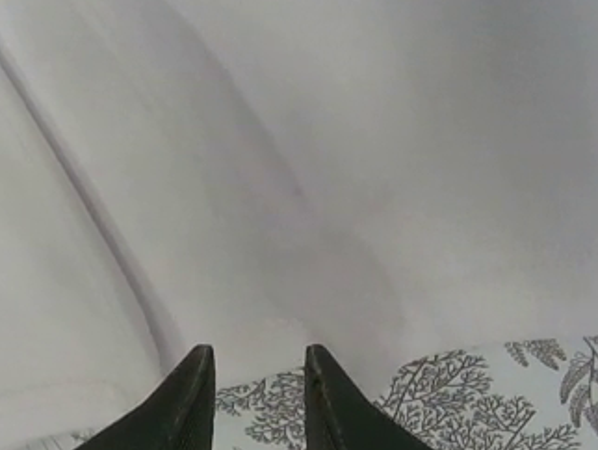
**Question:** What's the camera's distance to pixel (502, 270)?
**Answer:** 18.3 cm

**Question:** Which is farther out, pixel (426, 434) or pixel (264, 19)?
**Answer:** pixel (426, 434)

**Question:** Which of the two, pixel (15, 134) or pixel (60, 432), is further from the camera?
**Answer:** pixel (60, 432)

